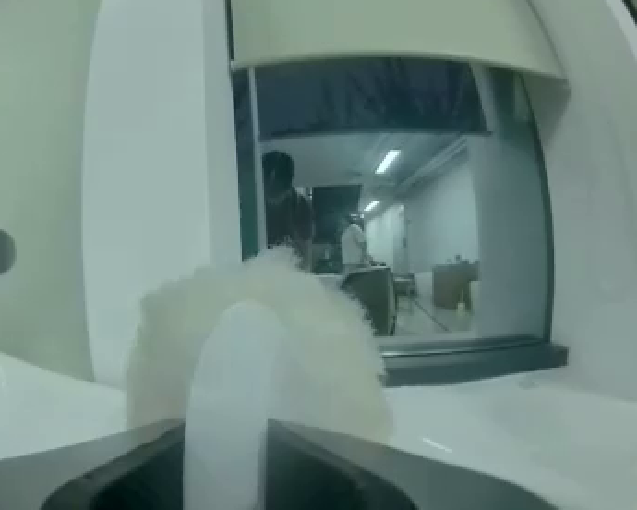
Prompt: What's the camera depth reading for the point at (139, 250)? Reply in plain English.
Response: The depth is 12.7 inches.

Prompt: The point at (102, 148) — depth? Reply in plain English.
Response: Estimated at 12.7 inches.

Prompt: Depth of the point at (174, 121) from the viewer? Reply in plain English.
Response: Approximately 13.1 inches.

